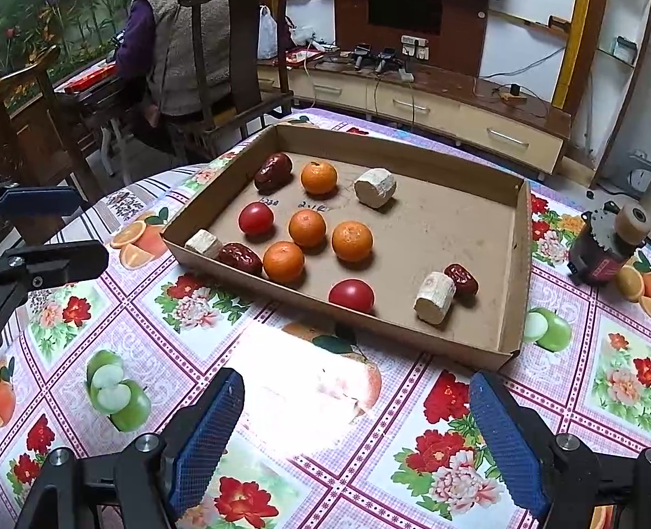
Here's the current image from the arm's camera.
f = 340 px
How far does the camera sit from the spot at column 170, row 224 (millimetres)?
289 millimeters

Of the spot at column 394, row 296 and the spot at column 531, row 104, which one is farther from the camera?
the spot at column 531, row 104

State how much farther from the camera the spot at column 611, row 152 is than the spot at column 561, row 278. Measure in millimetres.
1166 millimeters

